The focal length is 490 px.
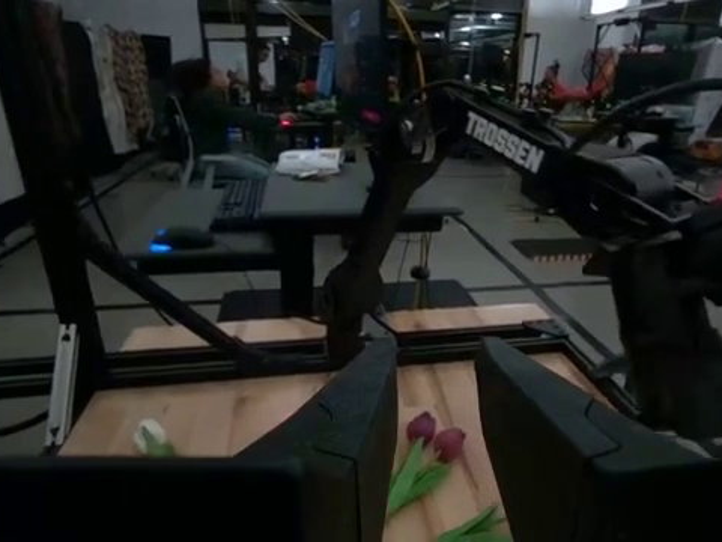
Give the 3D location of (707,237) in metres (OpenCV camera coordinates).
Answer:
(0.213, -0.021, 0.284)

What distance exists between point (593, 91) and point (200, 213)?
4810mm

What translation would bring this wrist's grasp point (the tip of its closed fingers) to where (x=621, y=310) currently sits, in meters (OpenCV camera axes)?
(0.162, 0.008, 0.216)

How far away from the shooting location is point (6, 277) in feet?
10.090

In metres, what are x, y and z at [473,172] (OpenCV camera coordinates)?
(1.338, -1.170, 5.732)

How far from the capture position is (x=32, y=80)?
0.552m

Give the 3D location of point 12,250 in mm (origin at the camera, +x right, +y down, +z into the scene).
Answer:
(-2404, -140, 3517)

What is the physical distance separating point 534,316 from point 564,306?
203.9 centimetres

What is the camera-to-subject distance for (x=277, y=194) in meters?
1.165

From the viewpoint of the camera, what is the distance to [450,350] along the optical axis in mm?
771

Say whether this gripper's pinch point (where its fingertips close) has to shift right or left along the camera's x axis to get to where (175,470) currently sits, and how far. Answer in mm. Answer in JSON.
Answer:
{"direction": "left", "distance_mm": 31}

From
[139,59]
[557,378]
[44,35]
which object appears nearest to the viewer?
[557,378]

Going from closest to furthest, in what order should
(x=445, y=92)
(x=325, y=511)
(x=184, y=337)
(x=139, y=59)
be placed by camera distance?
(x=325, y=511)
(x=445, y=92)
(x=184, y=337)
(x=139, y=59)

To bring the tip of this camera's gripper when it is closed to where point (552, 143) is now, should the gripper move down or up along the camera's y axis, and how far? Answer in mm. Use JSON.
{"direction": "up", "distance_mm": 116}

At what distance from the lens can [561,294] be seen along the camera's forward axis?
284.7cm

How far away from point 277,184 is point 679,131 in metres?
4.349

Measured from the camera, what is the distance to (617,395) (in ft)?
2.160

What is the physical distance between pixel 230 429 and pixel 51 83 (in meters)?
0.452

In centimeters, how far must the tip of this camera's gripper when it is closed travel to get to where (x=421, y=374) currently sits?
64.5

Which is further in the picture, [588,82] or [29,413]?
[588,82]

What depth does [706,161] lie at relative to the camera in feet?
13.883

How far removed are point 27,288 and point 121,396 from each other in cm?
275.5

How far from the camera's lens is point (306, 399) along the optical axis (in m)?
0.679

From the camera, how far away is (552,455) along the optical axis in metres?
0.065

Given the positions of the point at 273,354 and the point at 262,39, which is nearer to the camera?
the point at 273,354

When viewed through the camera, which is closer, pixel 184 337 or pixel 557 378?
pixel 557 378

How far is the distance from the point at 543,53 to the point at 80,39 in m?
4.662
